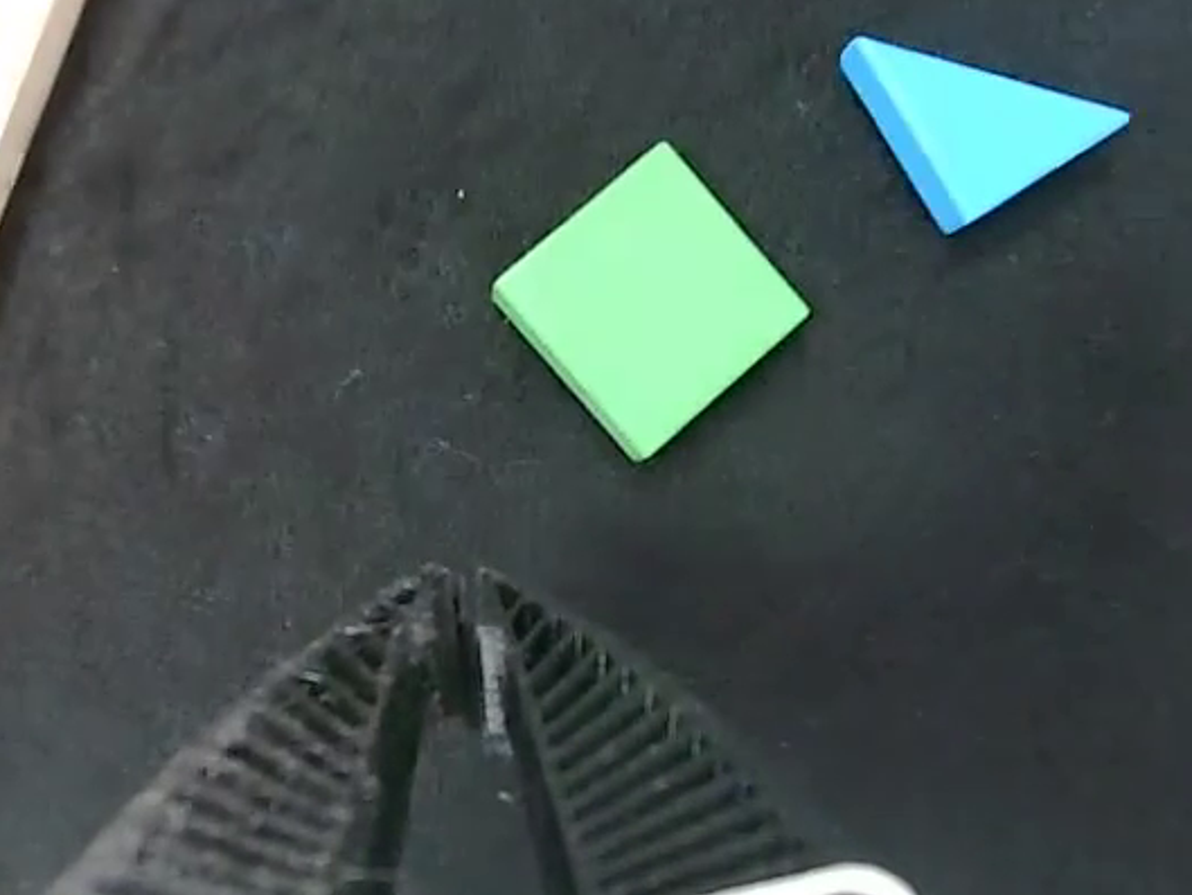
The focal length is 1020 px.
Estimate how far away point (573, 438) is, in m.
0.16
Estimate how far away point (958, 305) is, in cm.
16.9
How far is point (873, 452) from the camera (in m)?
0.17
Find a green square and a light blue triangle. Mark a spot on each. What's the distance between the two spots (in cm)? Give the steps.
Green square: pixel (652, 298), depth: about 15.5 cm
Light blue triangle: pixel (981, 127), depth: about 16.3 cm
Difference in the image plane: about 6.0 cm
Depth difference = 16.3 - 15.5 = 0.8 cm
Total distance = sqrt(difference in the image plane^2 + depth difference^2) = sqrt(6.0^2 + 0.8^2) = 6.1 cm
